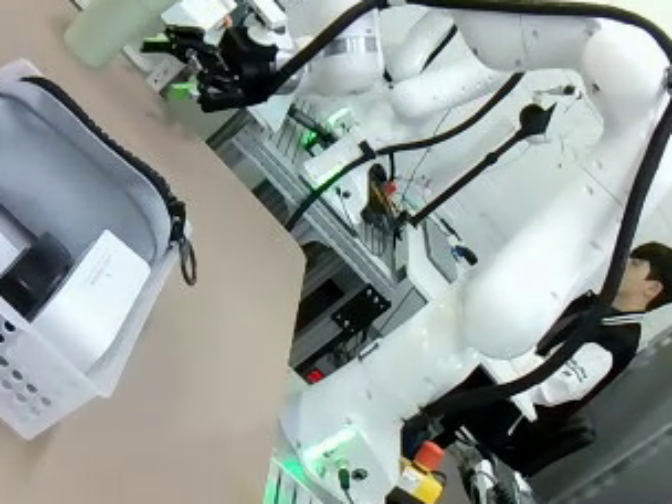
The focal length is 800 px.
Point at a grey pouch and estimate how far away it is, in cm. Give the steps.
Location: (29, 142)
Opposite edges: (49, 233), (123, 149)
Span in pixels = √((123 - 49)² + (233 - 149)²) = 112 px
True span ≈ 9.0 cm
Distance = focal length · true span / span in pixels = 800 · 9.0 / 112 = 64.3 cm
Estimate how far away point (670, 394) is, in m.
3.440
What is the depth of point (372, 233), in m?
2.095
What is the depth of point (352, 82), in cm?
111.3
